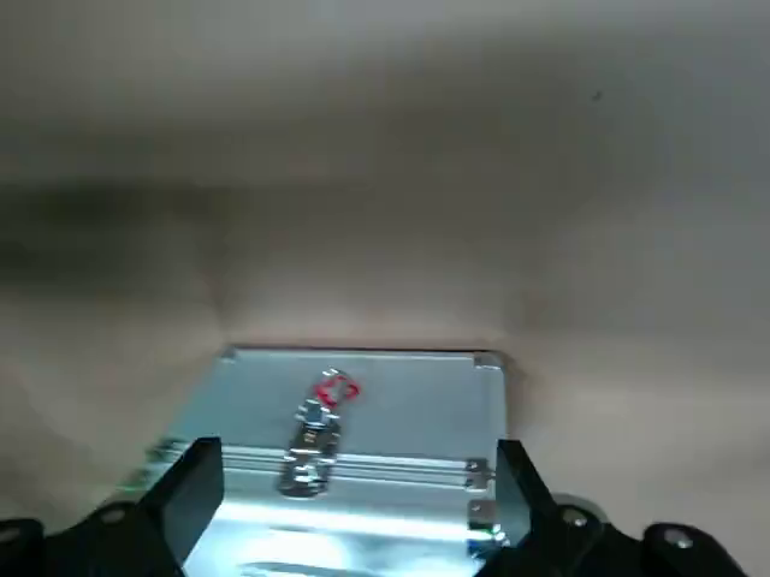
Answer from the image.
**Question:** How far to the left or right of where the gripper is pointing is the small metal latch at (477, 468)?
**Answer:** right 6.0 centimeters

**Question:** Does pointing the jaws straight at the small metal latch at (477, 468) require an upward or a downward shift in the gripper camera image?
**Answer:** down

